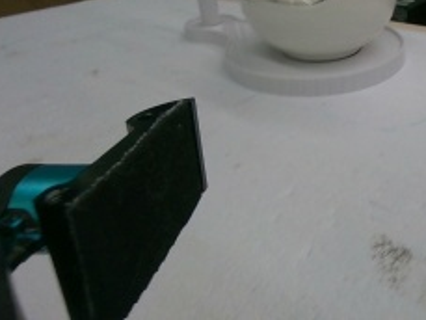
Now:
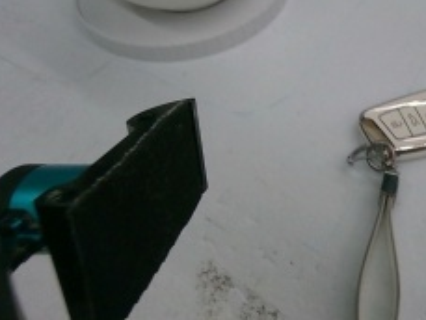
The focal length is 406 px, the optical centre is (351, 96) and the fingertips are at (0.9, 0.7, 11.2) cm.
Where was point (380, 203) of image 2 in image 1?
out of view
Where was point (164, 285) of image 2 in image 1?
[336, 254]
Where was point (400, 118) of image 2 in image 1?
out of view
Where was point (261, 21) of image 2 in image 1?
[390, 68]
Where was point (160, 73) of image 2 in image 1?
[302, 103]
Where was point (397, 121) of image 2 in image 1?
out of view
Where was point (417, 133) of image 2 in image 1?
out of view
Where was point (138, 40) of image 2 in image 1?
[284, 75]
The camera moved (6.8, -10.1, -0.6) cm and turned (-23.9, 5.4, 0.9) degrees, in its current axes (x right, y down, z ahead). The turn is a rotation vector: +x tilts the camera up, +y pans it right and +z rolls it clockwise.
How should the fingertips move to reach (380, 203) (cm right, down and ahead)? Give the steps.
In image 1: out of view, so can't triangulate
Estimated depth ≈ 22.2 cm
Right of the camera = (x - centre x) × depth / focal length = (380 - 351) × 22.2 / 406 = 1.6 cm
Down from the camera = (y - centre y) × depth / focal length = (203 - 96) × 22.2 / 406 = 5.9 cm
Offset = (right, down, depth) - fingertips = (1.6, 5.9, 22.2) - (0.9, 0.7, 11.2) = (0.7, 5.2, 11.0) cm
Would closing now pinch that exact spot? no
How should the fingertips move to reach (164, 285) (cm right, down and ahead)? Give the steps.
In image 1: (336, 254)
Lens distortion: small
Without the rotation = (336, 254) rotated by (23.9, -5.4, -0.9) degrees = (300, 78)
Shift in y = 78 - 285 = -207 px
Pixels from centre = 78 - 96 = -18 px
Depth = (focal length × move down - pixels from centre × move ahead) / shift = (406 × (-10.1) - (-18) × (-0.6)) / (-207) = (-4100.6 - 10.8) / (-207) = -4111.4 / (-207) = 19.9 cm
Right of the camera = (x - centre x) × depth / focal length = (164 - 351) × 19.9 / 406 = -9.2 cm
Down from the camera = (y - centre y) × depth / focal length = (285 - 96) × 19.9 / 406 = 9.3 cm
Offset = (right, down, depth) - fingertips = (-9.2, 9.3, 19.9) - (0.9, 0.7, 11.2) = (-10.1, 8.6, 8.7) cm
Would closing now pinch that exact spot? no
